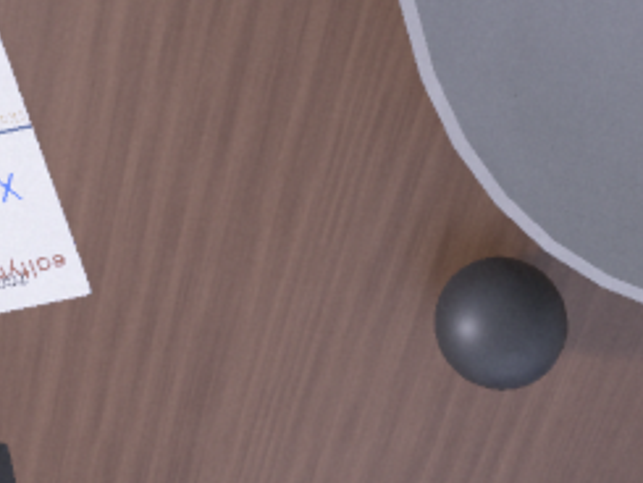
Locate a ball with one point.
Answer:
(499, 324)

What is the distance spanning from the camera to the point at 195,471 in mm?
267

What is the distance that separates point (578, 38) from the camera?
0.666 feet

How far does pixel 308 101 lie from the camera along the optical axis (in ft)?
0.72

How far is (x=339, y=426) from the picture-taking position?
0.26 m

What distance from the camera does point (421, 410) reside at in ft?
0.84
